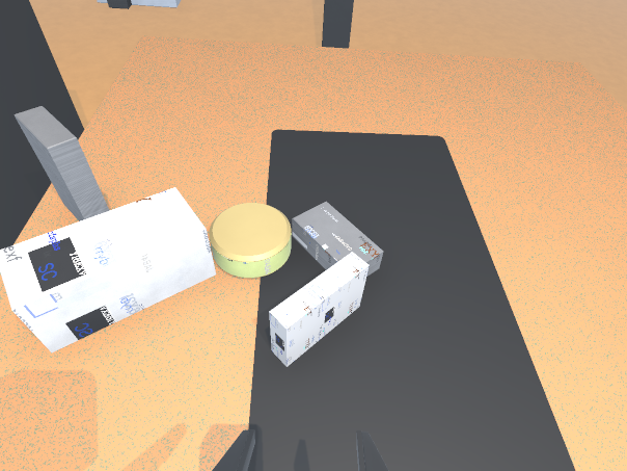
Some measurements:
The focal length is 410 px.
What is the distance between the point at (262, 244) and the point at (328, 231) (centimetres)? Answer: 7.3
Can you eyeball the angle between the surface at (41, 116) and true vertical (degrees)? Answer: 90
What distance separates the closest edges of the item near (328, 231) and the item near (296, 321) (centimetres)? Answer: 0.5
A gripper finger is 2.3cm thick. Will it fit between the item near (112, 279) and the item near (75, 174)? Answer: Yes.
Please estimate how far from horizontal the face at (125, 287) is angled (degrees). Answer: 90
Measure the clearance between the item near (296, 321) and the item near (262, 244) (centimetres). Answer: 6.7
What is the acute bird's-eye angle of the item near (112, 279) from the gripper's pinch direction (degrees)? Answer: 38
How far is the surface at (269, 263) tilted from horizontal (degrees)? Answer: 89
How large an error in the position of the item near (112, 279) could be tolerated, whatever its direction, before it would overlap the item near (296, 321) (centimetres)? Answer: 10.7
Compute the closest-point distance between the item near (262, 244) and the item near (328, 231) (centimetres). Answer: 0.6
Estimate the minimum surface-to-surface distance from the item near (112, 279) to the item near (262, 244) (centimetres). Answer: 0.6
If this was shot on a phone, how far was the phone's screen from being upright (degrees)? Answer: 47
